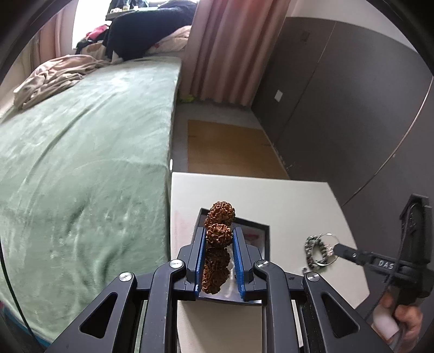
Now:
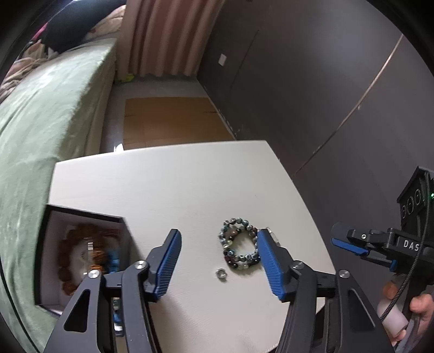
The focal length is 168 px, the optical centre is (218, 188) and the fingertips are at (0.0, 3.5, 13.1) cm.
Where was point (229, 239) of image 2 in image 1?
[310, 249]
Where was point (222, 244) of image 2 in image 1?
[306, 252]
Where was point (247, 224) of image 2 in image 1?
[320, 240]
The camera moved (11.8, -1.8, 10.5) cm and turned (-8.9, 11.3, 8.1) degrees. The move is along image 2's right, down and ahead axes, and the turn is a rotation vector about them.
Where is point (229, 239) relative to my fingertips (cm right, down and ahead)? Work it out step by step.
Same point in image 1: (310, 249)
Lens distortion: too large to triangulate
Depth by eye ≈ 21.8 cm
Right of the camera ≈ 1.5 cm
Down from the camera ≈ 6.9 cm
From the fingertips = (right, down, depth) - fingertips = (1.5, 6.9, 21.8) - (0.0, 3.5, 13.1) = (1.5, 3.4, 8.7) cm
Is that point where the fingertips would close? no
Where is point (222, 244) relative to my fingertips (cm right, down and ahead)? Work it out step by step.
Same point in image 1: (306, 252)
Lens distortion: too large to triangulate
Depth by eye ≈ 21.1 cm
Right of the camera ≈ 0.6 cm
Down from the camera ≈ 7.3 cm
From the fingertips = (right, down, depth) - fingertips = (0.6, 7.3, 21.1) - (0.0, 3.5, 13.1) = (0.6, 3.8, 8.0) cm
Is that point where the fingertips would close? no
